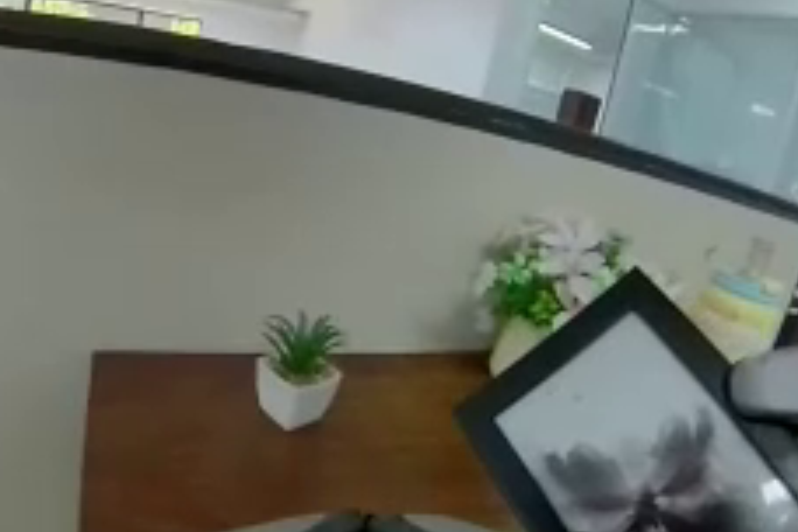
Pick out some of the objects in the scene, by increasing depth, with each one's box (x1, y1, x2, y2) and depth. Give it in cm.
- small potted plant: [256, 315, 346, 430], 40.1 cm
- white flower bouquet: [472, 217, 637, 332], 47.3 cm

